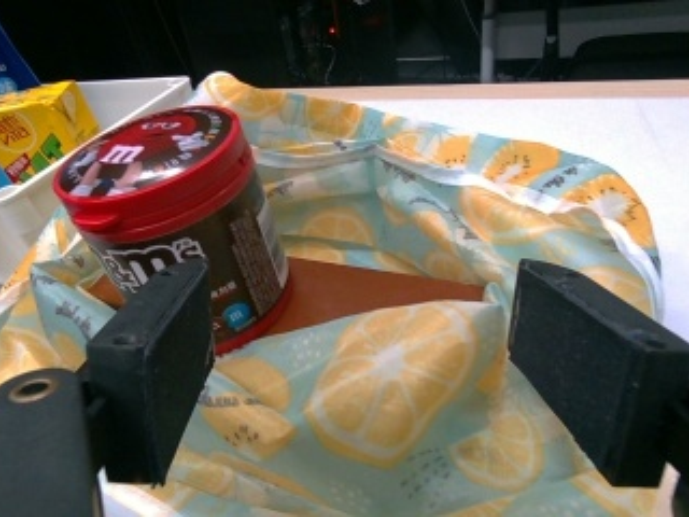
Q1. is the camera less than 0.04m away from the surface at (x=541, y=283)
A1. No.

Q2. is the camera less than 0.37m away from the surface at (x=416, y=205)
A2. Yes.

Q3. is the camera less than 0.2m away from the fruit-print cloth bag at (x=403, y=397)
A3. Yes.

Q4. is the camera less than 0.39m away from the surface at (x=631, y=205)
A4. Yes.

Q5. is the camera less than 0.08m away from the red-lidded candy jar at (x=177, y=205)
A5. No.

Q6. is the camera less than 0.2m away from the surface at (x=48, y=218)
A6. No.

